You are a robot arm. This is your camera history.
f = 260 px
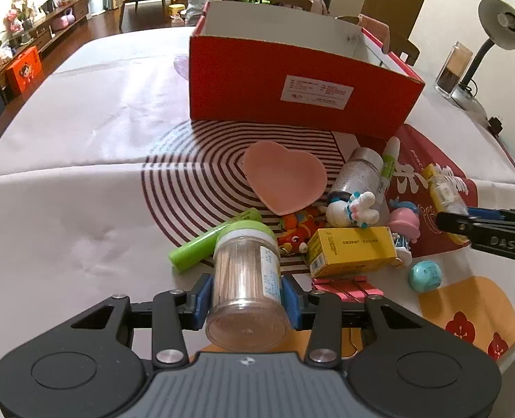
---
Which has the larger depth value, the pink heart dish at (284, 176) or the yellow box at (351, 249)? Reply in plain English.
In terms of distance to the camera, between the pink heart dish at (284, 176) and the yellow box at (351, 249) the larger belongs to the pink heart dish.

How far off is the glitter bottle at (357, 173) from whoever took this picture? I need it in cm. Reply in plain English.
The camera's distance to the glitter bottle at (357, 173) comes out to 22.1 cm.

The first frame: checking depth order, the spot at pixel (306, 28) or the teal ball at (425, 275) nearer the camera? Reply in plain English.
Between the spot at pixel (306, 28) and the teal ball at (425, 275), the one more in the foreground is the teal ball at (425, 275).

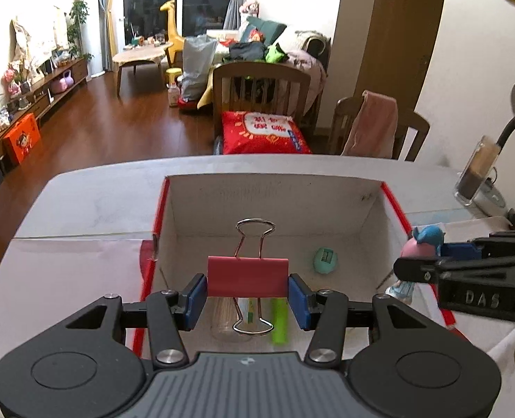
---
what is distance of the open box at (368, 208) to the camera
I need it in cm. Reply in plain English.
The camera's distance to the open box at (368, 208) comes out to 34.6 cm.

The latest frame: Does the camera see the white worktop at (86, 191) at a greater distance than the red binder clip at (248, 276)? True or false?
True.

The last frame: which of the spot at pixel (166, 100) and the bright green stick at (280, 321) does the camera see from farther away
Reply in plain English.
Comparing the bright green stick at (280, 321) and the spot at pixel (166, 100), the more distant object is the spot at pixel (166, 100).

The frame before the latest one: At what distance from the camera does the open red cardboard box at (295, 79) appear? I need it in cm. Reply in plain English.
The open red cardboard box at (295, 79) has a depth from the camera of 25.0 cm.

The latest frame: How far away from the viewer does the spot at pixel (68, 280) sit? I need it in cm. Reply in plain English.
The estimated depth of the spot at pixel (68, 280) from the camera is 27.6 cm.

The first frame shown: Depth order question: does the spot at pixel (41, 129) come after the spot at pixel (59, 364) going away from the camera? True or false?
True.

